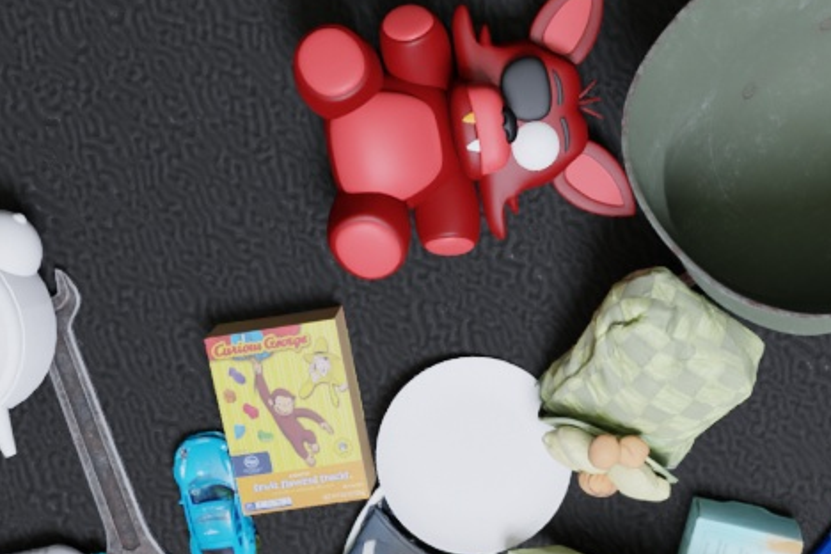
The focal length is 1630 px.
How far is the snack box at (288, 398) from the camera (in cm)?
111.3
